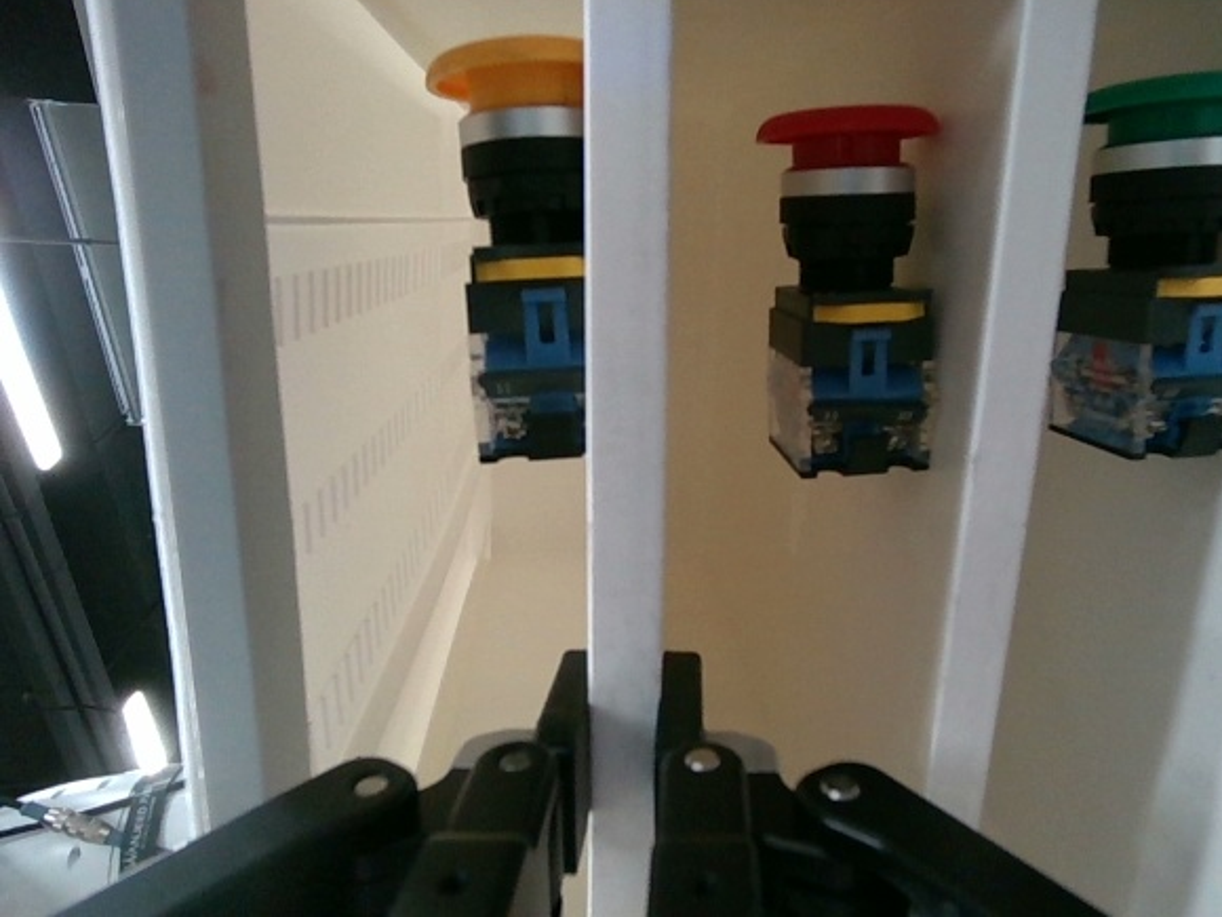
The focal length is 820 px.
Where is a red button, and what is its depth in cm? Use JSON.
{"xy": [848, 127], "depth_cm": 16.4}
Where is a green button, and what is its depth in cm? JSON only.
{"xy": [1180, 106], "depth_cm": 16.0}
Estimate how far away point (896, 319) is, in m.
0.167
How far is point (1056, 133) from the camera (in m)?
0.129
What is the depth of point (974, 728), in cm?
15.4
